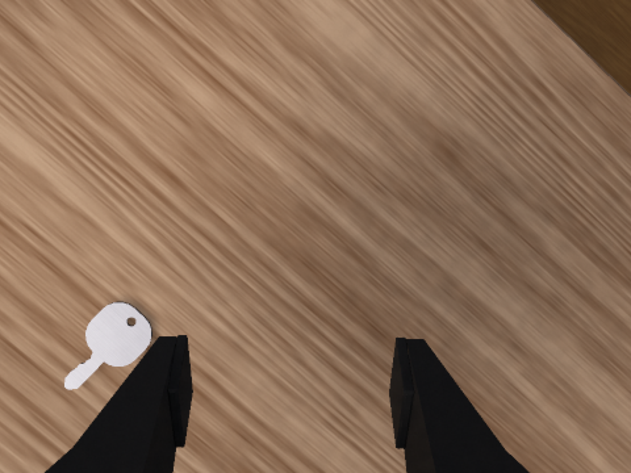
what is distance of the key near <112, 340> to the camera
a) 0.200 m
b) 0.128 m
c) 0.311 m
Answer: c
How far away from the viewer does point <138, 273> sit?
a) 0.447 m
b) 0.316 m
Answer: b
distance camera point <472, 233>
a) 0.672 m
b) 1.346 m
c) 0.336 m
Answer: c
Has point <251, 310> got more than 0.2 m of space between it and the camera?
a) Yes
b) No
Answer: a
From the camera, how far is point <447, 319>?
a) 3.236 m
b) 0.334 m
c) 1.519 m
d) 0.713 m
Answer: b
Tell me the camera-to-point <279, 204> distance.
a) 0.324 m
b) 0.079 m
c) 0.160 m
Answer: a
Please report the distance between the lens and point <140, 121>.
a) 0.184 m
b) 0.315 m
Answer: b
